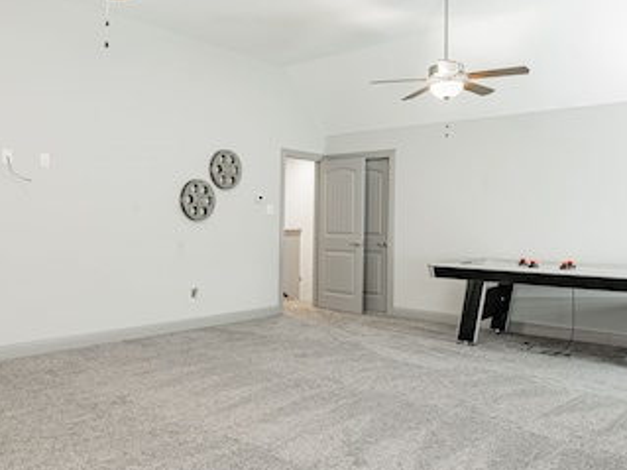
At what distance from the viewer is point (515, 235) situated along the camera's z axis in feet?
21.8

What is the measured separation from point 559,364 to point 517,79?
2.87 metres

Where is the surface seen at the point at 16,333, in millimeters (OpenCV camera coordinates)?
(-2481, 815, 4746)

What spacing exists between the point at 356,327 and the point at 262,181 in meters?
2.03

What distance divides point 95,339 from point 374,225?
3930 mm

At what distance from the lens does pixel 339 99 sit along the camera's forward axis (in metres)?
7.39

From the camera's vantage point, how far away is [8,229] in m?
4.66

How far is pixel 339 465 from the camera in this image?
2.88 m

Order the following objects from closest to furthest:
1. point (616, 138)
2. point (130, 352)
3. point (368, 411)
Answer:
1. point (368, 411)
2. point (130, 352)
3. point (616, 138)

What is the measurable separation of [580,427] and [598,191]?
128 inches

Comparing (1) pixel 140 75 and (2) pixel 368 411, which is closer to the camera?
(2) pixel 368 411

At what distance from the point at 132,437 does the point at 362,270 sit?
16.2 feet

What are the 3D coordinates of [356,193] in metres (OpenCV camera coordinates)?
(0.55, -0.56, 7.80)

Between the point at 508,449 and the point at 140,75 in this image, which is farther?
the point at 140,75

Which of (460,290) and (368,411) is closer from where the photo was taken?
(368,411)

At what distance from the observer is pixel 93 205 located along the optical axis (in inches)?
207

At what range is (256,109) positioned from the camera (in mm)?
6910

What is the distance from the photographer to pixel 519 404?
398 cm

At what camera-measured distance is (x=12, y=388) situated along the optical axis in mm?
3911

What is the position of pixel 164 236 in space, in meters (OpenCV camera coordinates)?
(-1.54, 0.01, 5.89)

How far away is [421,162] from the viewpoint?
7.31 metres

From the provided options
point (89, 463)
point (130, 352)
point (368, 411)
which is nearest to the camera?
point (89, 463)

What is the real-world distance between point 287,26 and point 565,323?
13.6 feet
